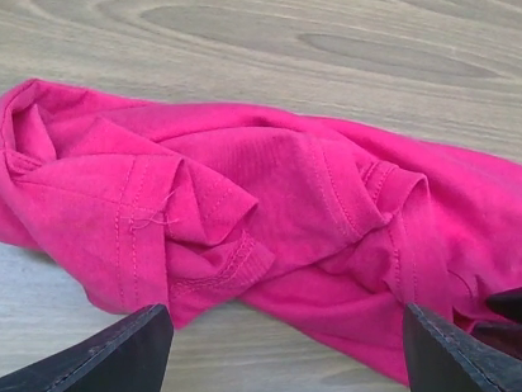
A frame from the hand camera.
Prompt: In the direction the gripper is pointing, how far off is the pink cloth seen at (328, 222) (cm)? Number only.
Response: 9.8

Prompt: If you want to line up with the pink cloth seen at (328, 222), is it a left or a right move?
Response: right

